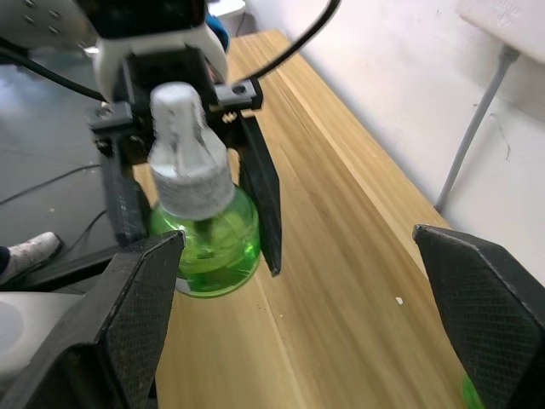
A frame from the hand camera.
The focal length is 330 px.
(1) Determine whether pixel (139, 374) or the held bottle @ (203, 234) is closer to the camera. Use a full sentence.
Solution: Of pixel (139, 374) and the held bottle @ (203, 234), nearest the camera position is pixel (139, 374).
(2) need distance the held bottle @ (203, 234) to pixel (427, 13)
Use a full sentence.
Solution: In the real scene, the held bottle @ (203, 234) and pixel (427, 13) are separated by 29.2 centimetres, point to point.
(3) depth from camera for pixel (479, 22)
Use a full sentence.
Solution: Measured from the camera, pixel (479, 22) is 22.2 centimetres away.
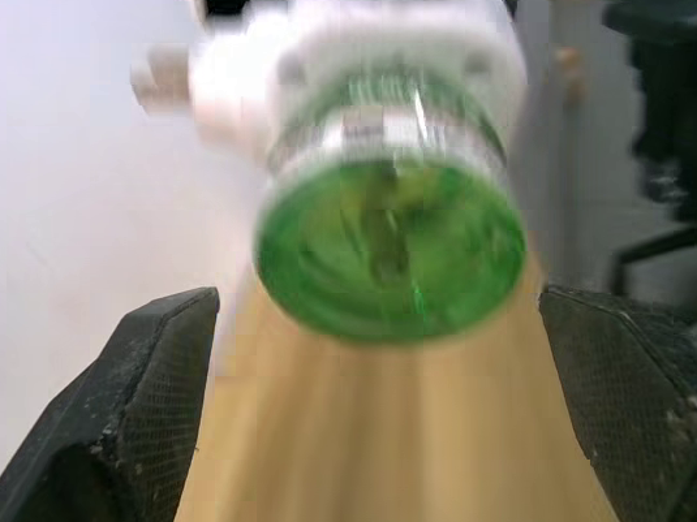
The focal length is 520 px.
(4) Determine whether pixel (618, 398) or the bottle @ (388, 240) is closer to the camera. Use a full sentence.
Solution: Of pixel (618, 398) and the bottle @ (388, 240), nearest the camera position is pixel (618, 398).
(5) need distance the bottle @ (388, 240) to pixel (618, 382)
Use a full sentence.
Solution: In the real scene, the bottle @ (388, 240) and pixel (618, 382) are separated by 4.4 centimetres, point to point.
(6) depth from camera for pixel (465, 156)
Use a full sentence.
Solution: Measured from the camera, pixel (465, 156) is 8.8 centimetres away.
